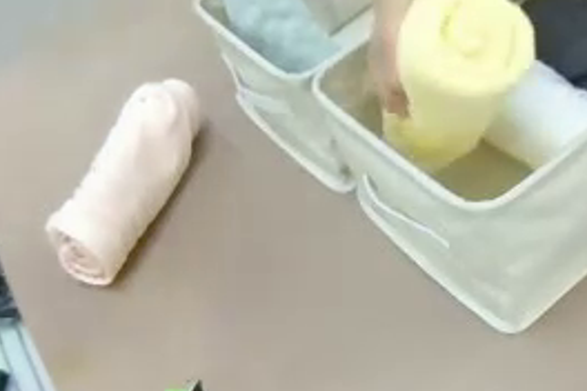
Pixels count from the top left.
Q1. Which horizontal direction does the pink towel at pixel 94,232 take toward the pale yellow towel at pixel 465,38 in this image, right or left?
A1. Right

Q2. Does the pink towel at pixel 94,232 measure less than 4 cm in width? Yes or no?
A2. No

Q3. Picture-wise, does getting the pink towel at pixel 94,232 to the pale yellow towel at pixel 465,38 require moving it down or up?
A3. Up

